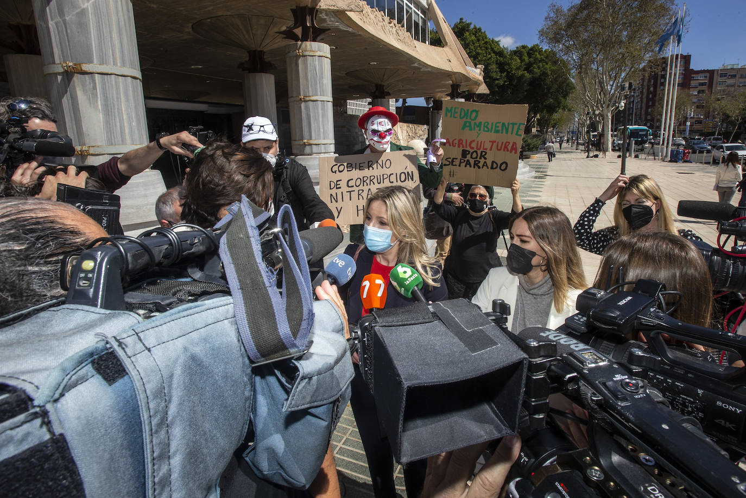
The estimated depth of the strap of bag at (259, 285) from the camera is 2.8ft.
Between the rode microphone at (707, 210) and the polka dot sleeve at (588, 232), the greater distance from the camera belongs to the polka dot sleeve.
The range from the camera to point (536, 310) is 5.3ft.
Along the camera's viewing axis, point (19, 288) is 2.7ft out.
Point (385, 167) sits 8.7ft from the camera.
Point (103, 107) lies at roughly 7.1ft from the camera.
